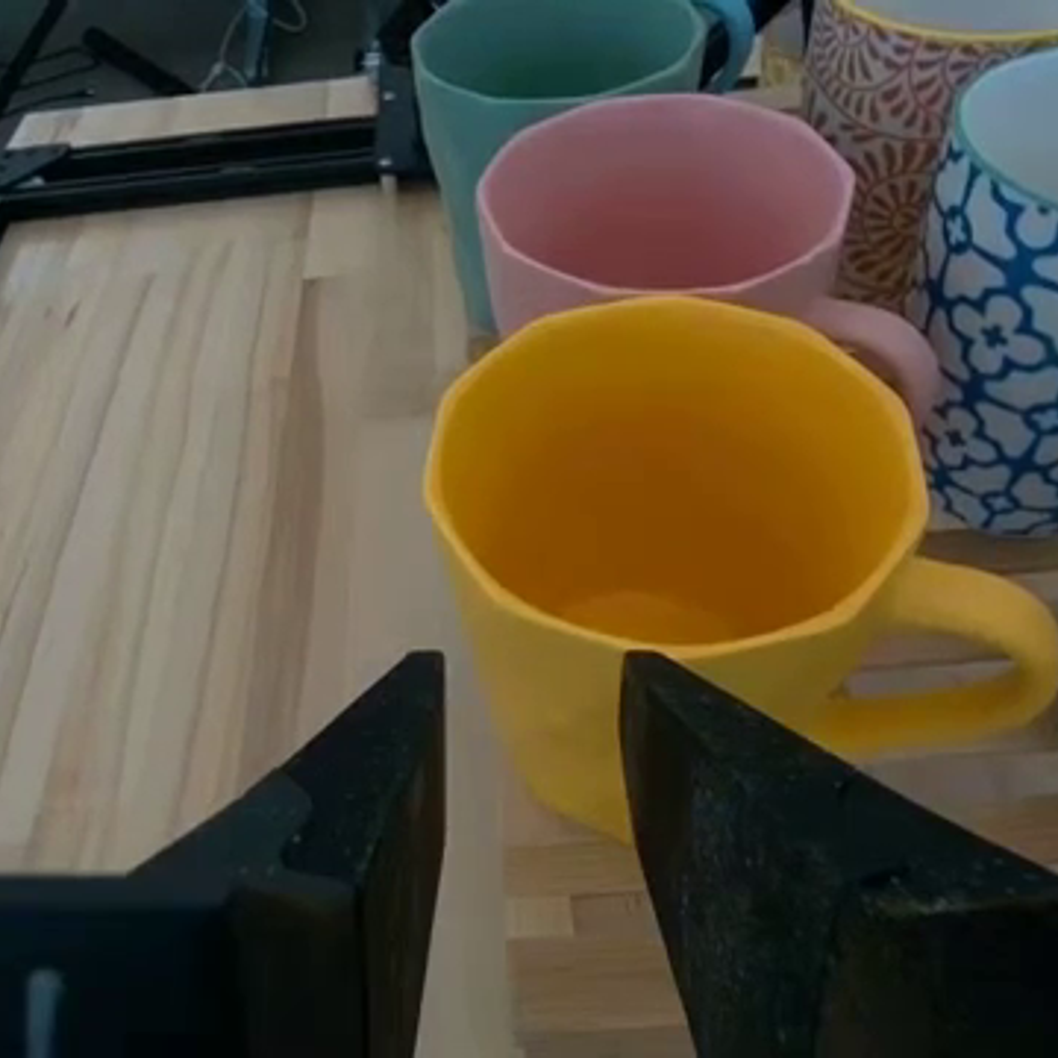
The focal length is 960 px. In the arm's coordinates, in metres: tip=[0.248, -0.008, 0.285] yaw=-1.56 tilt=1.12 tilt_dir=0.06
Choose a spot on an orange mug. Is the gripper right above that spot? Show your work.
Orange mug: at (677, 559)
Where the gripper would land: below the picture
Gap right in the picture ~ 0.035 m
Gap up in the picture ~ 0.102 m
Picture right, in the arm's axes = (cos(yaw), sin(yaw)) = (cos(-1.56), sin(-1.56)) = (0.011, -1.000)
Picture up, in the arm's axes = (-sin(yaw), cos(yaw)) = (1.000, 0.011)
Move = gap right * picture right + gap up * picture up = 0.035 * (0.011, -1.000) + 0.102 * (1.000, 0.011) = (0.102, -0.034) m
Target = tip + move = (0.248, -0.008) + (0.102, -0.034) = (0.350, -0.042) m
Length of the move = sqrt(0.102**2 + (-0.034)**2) = 0.108 m
Lined up (within 0.02 m)? 0.108 >= 0.02, so no
